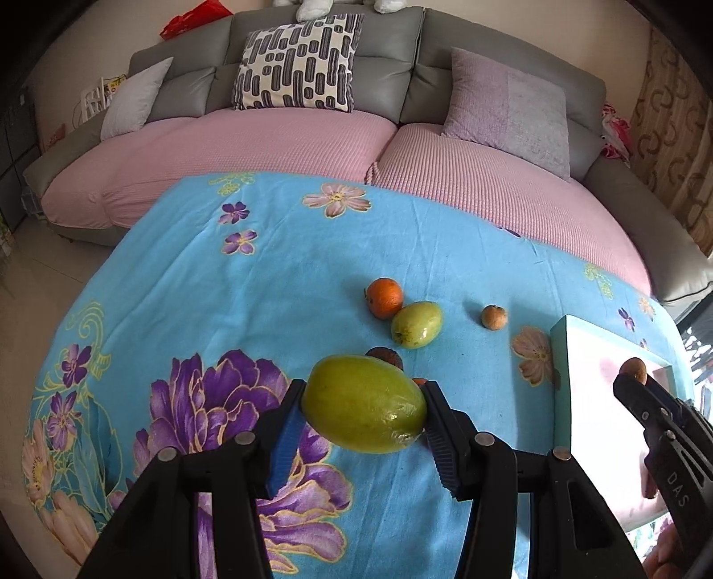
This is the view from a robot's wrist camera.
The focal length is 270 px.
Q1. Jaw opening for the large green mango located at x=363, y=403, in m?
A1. 0.047 metres.

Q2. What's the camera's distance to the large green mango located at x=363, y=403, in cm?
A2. 9.1 centimetres.

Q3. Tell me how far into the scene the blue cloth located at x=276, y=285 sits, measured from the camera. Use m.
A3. 0.248 metres.

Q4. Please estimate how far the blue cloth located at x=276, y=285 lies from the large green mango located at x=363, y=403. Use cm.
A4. 18.5 centimetres.

